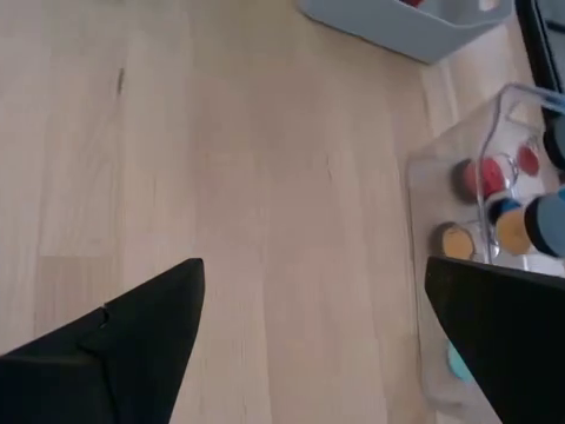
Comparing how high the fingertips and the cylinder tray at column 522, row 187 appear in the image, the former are lower.
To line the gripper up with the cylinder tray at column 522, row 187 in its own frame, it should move 20.1 centimeters to the right and 4.5 centimeters down.
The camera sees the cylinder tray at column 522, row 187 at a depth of 34.0 centimeters.
